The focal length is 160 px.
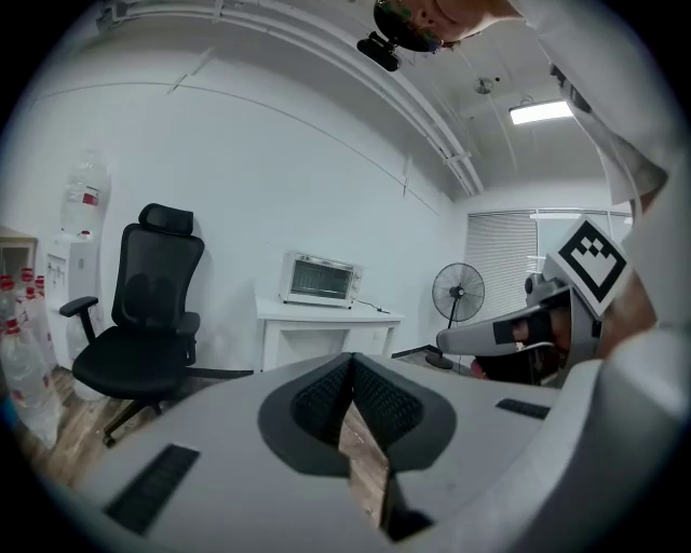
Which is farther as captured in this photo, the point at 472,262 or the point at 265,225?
the point at 472,262

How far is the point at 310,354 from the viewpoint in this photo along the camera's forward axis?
4.301 ft

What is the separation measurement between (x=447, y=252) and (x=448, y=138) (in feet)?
5.539

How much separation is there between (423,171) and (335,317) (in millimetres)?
2372

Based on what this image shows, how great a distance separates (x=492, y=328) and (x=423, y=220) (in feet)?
7.341

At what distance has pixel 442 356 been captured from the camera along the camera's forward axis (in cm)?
209.6

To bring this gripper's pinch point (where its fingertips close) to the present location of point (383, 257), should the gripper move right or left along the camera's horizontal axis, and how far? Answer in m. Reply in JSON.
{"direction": "right", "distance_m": 0.361}

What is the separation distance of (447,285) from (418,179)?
1.474 metres

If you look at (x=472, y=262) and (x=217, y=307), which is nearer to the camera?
(x=217, y=307)

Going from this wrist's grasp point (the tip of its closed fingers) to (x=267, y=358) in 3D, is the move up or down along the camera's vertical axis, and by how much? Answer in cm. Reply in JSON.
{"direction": "down", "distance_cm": 29.3}

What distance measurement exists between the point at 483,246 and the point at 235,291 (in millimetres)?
3021

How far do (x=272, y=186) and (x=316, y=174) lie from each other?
37.4cm

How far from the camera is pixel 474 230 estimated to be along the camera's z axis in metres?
2.143

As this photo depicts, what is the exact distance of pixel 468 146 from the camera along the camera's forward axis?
1.856m

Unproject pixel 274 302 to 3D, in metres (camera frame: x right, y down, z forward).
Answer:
(-0.347, 0.136, 0.722)

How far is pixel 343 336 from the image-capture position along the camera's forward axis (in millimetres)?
1435

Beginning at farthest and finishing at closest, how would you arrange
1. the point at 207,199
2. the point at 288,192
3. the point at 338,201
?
the point at 338,201
the point at 288,192
the point at 207,199

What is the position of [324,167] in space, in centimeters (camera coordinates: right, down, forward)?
(-19.9, -88.3, 120.4)

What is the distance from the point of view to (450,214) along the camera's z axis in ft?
8.053

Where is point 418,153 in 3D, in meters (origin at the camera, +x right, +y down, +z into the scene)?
(0.991, -1.709, 1.896)

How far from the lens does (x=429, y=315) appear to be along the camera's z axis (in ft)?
7.653

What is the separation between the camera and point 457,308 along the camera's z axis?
1.972 metres

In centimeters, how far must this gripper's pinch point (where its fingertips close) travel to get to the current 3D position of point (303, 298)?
70.6

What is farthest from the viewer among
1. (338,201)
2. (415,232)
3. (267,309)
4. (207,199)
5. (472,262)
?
(472,262)

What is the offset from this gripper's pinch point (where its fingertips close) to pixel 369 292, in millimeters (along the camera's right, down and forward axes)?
(206, 127, 1498)

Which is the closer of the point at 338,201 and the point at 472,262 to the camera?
the point at 338,201

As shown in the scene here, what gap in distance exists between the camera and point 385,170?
157.4 centimetres
